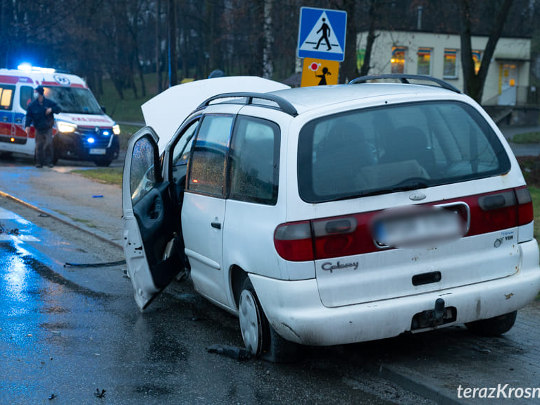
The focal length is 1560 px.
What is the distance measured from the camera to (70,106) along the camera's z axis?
138 feet

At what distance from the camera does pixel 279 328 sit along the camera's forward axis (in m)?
9.52

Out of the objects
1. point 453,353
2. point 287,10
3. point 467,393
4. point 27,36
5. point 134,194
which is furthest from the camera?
point 27,36

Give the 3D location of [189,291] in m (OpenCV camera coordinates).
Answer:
(-0.77, 0.85, 14.84)

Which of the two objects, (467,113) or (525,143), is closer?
(467,113)

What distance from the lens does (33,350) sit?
10.8m

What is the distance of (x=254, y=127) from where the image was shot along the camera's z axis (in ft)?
34.7

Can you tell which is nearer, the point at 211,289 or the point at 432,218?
the point at 432,218

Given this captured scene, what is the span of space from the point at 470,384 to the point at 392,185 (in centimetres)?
130

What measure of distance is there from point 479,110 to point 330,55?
918 centimetres

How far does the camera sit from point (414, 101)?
398 inches

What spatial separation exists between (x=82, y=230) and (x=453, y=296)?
12290 mm

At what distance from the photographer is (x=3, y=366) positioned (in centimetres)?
1006

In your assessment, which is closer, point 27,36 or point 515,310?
point 515,310

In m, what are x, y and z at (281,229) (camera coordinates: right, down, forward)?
(0.07, 0.16, 9.27)

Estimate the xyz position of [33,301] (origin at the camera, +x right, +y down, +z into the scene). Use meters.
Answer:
(-2.07, 0.87, 13.60)

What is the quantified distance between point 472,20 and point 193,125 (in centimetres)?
2413

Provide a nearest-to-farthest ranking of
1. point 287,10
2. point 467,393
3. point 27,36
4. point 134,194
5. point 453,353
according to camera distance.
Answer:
point 467,393 → point 453,353 → point 134,194 → point 287,10 → point 27,36

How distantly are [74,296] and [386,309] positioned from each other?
5575mm

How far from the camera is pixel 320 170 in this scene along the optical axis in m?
9.41

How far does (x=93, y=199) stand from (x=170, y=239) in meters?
14.3

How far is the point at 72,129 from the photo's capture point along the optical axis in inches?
1594

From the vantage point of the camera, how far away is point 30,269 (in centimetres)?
1632
